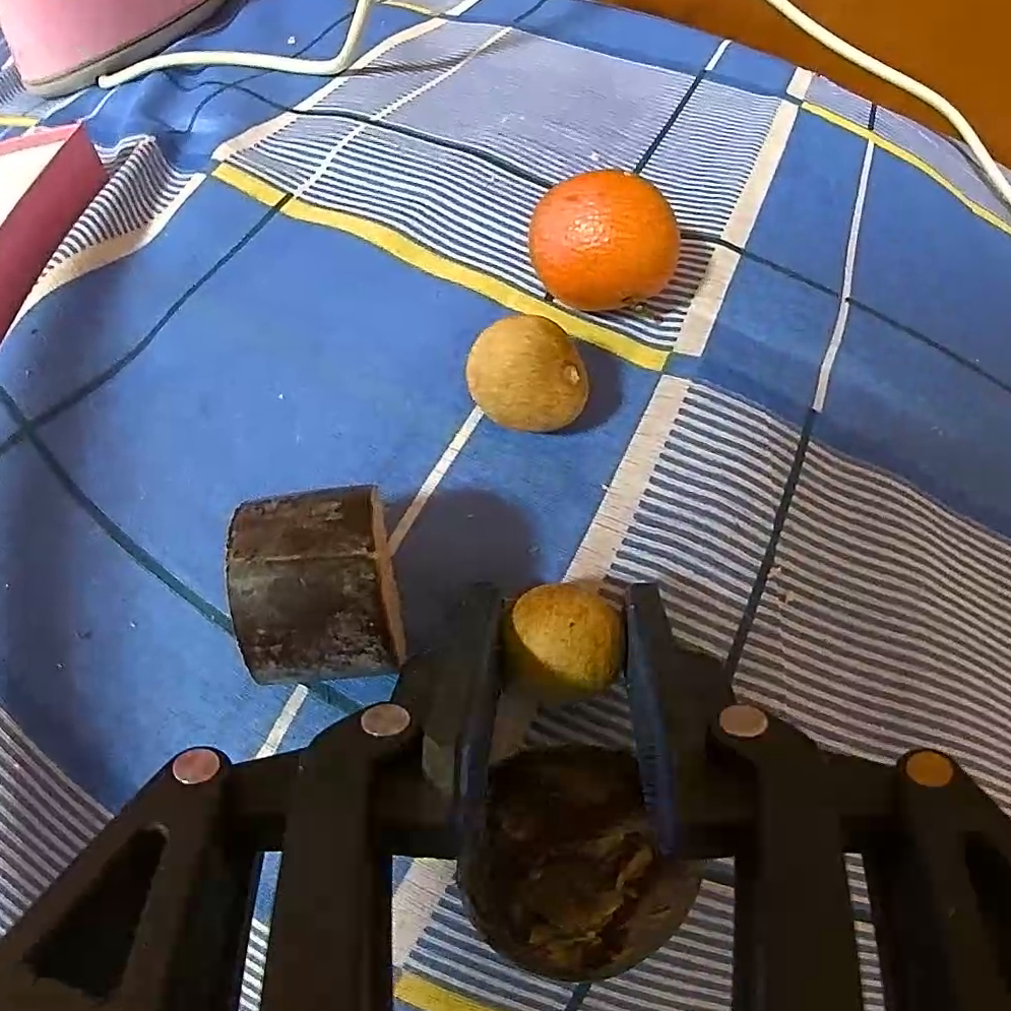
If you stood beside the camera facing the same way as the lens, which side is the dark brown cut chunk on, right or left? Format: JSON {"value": "left"}
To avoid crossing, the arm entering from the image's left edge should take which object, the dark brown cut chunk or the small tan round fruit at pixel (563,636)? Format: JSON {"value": "the dark brown cut chunk"}
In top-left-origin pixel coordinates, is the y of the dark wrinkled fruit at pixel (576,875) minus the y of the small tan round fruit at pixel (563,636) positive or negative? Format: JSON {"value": "positive"}
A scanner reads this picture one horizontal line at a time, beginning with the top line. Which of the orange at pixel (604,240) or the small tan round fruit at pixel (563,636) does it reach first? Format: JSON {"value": "the orange"}
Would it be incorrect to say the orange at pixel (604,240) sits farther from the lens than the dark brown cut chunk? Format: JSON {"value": "no"}
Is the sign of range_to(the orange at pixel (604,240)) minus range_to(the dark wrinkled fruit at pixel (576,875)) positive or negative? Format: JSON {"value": "positive"}
